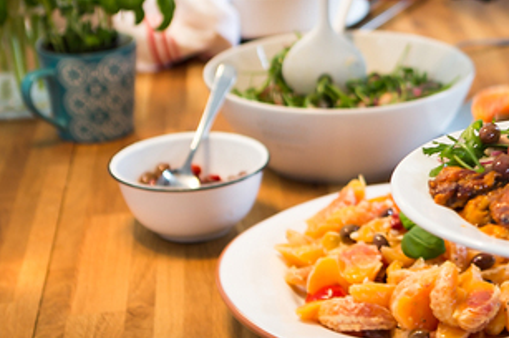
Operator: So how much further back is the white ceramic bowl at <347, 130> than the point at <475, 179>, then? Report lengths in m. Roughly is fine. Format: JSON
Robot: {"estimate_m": 0.3}
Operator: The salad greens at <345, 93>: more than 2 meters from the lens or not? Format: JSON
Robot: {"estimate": false}
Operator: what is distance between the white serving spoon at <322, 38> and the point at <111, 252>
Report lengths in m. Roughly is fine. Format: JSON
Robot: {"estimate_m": 0.3}
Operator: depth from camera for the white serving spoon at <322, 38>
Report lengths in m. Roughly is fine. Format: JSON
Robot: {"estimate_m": 1.3}
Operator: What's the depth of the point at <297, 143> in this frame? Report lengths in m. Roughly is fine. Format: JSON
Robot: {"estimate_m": 1.2}
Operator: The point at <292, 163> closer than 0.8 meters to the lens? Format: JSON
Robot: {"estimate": false}
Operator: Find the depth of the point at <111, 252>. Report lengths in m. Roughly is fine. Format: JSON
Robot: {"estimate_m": 1.2}
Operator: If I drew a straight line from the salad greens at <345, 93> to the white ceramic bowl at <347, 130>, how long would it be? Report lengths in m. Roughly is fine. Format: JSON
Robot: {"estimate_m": 0.1}
